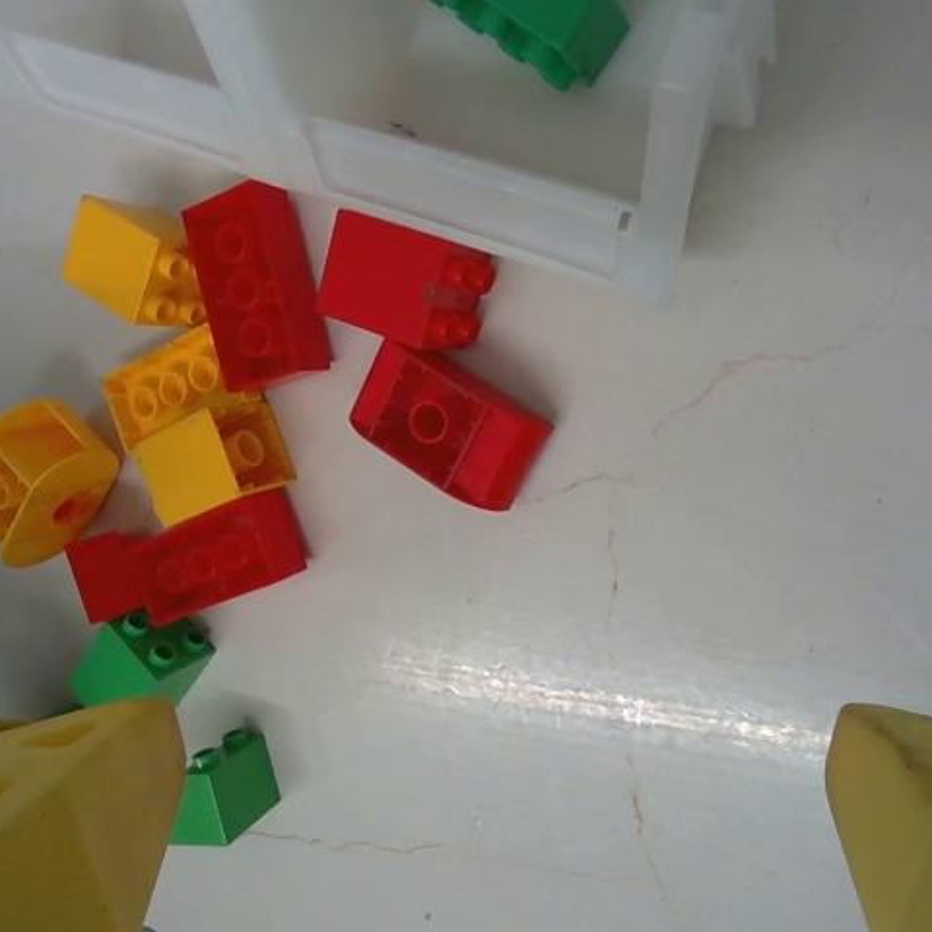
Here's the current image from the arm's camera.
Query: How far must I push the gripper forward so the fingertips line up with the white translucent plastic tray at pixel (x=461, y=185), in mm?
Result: Approximately 140 millimeters.
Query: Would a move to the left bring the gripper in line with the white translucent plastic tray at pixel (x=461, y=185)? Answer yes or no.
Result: Yes.
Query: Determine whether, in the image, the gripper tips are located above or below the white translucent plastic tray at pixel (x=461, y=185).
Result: Below.
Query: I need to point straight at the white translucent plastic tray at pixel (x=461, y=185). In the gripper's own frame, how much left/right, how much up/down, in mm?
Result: Left: 12 millimeters, then up: 49 millimeters.
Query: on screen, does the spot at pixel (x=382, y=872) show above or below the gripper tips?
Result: Below.
